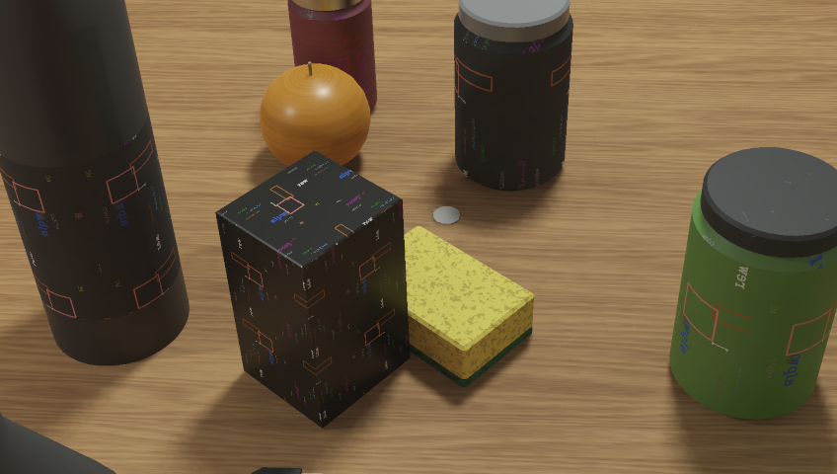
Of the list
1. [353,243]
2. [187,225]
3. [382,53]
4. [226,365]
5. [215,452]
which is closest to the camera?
[353,243]

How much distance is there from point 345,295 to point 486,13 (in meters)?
0.236

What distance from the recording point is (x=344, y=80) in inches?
33.53

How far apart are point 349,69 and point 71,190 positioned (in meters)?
0.300

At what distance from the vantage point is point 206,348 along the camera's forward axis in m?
0.748

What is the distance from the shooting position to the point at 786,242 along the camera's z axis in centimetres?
60.1

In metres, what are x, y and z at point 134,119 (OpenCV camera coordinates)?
(-0.156, -0.064, 0.654)

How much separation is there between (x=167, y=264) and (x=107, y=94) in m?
0.134

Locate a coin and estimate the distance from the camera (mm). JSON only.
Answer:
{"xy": [446, 215], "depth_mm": 837}

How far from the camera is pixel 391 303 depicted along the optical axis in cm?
69.1

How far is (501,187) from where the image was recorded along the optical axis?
851 millimetres

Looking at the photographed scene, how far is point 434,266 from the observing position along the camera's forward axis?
74.9cm

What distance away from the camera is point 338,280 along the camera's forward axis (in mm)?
641

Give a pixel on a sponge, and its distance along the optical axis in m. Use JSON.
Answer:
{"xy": [461, 309], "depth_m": 0.718}

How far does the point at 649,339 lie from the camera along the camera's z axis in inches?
29.24

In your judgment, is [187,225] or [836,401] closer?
[836,401]

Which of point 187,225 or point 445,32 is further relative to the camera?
point 445,32

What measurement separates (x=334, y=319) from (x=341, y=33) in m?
0.293

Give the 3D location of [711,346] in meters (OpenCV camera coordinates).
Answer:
(0.164, 0.061, 0.663)
